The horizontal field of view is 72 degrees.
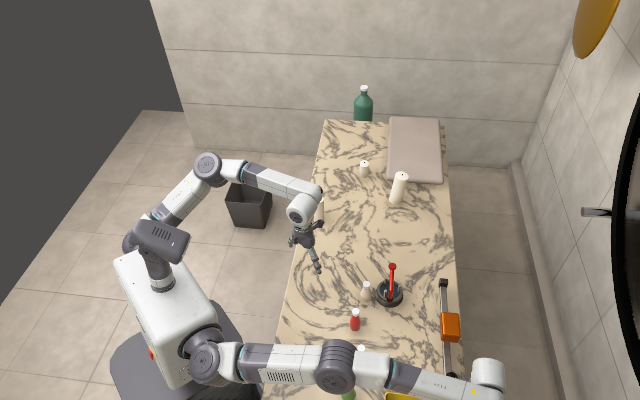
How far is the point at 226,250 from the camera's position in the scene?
2.99 m

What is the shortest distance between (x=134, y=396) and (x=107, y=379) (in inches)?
47.02

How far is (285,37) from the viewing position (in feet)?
9.62

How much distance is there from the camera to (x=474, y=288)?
271.8 cm

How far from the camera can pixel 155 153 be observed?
12.263 feet

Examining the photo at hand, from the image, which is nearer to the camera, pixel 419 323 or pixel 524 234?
pixel 419 323

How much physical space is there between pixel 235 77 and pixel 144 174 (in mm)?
1114

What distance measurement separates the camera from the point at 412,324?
1634 millimetres

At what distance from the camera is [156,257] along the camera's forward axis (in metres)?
1.15

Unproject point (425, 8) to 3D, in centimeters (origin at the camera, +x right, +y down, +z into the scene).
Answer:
(64.1, -116.4, 266.8)

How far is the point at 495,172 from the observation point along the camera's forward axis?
3434 millimetres

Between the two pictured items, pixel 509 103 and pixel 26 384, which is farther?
pixel 509 103

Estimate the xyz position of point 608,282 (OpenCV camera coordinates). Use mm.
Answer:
(1329, 380, 2022)

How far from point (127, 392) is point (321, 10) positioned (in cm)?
234.9

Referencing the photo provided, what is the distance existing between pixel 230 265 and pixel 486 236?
1.74m

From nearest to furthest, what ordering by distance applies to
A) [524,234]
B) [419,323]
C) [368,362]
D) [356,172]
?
1. [368,362]
2. [419,323]
3. [356,172]
4. [524,234]

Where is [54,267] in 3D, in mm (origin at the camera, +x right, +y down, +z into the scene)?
(-1777, 452, 2939)

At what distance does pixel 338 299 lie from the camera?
1718 millimetres

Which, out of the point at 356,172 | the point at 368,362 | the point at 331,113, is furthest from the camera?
the point at 331,113

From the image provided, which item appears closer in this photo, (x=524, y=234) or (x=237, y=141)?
(x=524, y=234)

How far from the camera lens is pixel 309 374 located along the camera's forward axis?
1.07m

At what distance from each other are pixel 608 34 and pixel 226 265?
252.2 centimetres

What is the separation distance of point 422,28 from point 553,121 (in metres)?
1.03
